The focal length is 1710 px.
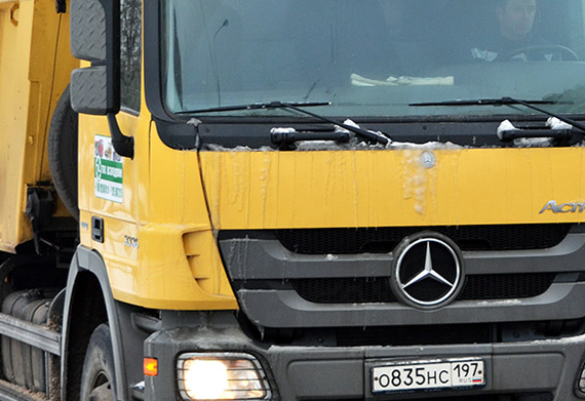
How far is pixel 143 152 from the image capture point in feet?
22.0

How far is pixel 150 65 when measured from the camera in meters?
6.66

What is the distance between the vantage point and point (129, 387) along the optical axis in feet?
22.9

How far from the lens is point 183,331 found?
263 inches

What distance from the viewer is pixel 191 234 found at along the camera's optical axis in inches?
259

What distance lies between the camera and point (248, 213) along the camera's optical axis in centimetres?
654

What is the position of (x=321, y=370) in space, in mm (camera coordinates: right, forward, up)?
(113, 6624, -659)

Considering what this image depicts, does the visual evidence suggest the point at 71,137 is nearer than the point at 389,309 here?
No

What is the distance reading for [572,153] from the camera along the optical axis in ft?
22.2

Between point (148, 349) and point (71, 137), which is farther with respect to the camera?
point (71, 137)

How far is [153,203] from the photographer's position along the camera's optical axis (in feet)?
21.7

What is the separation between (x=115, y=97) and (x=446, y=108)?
1343 mm

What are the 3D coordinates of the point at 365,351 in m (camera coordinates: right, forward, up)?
(0.28, 6.64, -0.59)

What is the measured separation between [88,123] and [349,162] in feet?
5.27

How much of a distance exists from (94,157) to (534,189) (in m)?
2.00

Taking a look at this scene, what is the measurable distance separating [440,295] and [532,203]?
0.51m

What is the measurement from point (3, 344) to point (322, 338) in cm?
326

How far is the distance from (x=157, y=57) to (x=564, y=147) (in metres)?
1.64

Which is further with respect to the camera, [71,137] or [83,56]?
[71,137]

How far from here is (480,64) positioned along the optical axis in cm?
686

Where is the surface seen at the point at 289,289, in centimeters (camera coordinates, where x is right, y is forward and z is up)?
(-1, 662, -35)
